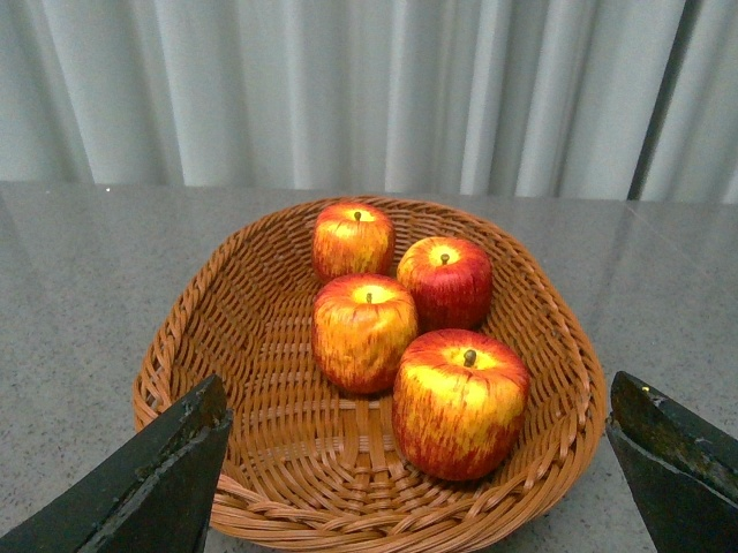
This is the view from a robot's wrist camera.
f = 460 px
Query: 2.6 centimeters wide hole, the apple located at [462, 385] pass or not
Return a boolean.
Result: False
